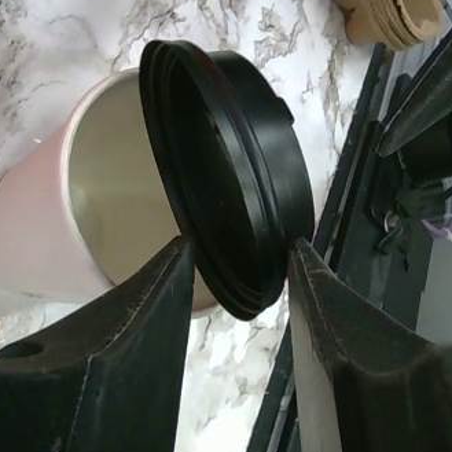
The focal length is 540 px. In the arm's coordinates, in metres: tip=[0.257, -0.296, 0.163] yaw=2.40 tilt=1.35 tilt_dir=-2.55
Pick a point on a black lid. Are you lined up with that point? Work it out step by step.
Black lid: pixel (228, 158)
Going straight down, the gripper lands at: (239, 250)
Offset right in the picture ~ -0.013 m
Offset up in the picture ~ 0.020 m
Picture right, in the arm's axes = (cos(yaw), sin(yaw)) = (cos(2.40), sin(2.40)) = (-0.737, 0.675)
Picture up, in the arm's axes = (-sin(yaw), cos(yaw)) = (-0.675, -0.737)
Move = offset right * picture right + offset up * picture up = -0.013 * (-0.737, 0.675) + 0.020 * (-0.675, -0.737) = (-0.004, -0.024) m
Goal = tip + move = (0.257, -0.296) + (-0.004, -0.024) = (0.253, -0.320) m
Length of the move = sqrt((-0.004)**2 + (-0.024)**2) = 0.024 m
Lined up (within 0.02 m)? 0.024 >= 0.02, so no
